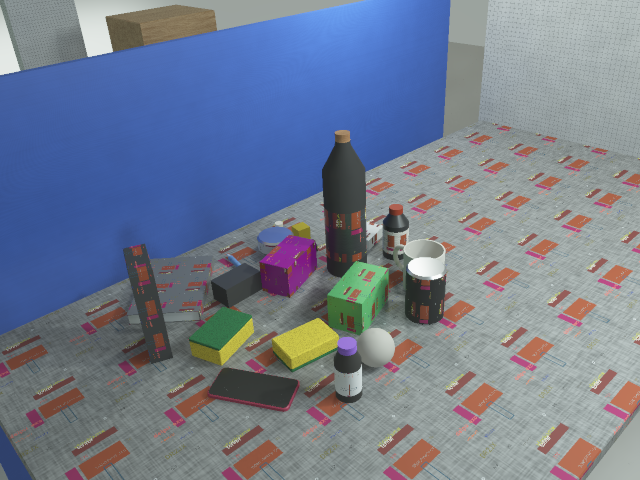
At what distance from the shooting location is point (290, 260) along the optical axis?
1.19 meters

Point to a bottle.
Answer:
[344,206]

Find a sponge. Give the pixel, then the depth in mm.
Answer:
(221, 335), 1046 mm

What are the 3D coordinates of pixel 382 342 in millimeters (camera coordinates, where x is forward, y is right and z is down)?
(979, 104, 171)

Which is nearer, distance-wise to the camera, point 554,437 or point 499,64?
point 554,437

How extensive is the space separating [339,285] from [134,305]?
16.32 inches

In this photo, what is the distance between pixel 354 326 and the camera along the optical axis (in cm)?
108.4

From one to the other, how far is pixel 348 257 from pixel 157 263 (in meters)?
0.43

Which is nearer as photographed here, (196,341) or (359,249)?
(196,341)

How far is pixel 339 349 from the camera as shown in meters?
0.91

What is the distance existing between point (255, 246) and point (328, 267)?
213 millimetres

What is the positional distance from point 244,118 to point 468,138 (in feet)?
2.54

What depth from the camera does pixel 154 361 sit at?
1050mm

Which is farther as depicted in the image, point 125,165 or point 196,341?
point 125,165

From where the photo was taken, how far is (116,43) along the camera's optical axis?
2631mm

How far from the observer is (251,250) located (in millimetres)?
1378

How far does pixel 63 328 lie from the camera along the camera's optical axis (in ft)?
3.79

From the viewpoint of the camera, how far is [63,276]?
138.4 cm

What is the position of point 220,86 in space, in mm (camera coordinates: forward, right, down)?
(1501, -255, -393)
